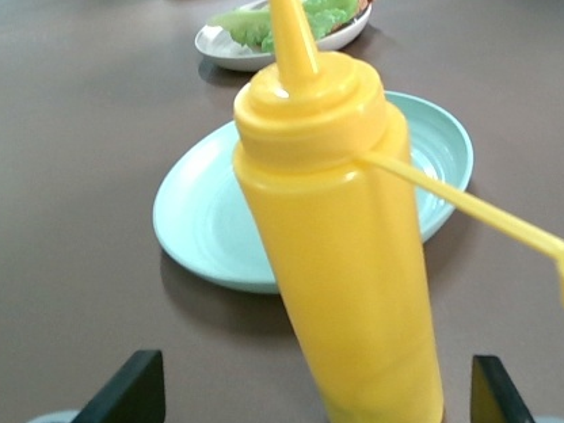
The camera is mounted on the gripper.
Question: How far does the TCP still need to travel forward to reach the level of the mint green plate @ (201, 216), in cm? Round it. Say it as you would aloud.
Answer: Seventeen centimetres

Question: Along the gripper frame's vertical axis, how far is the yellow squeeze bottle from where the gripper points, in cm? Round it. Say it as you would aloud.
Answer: Up by five centimetres

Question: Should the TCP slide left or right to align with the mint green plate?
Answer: Left

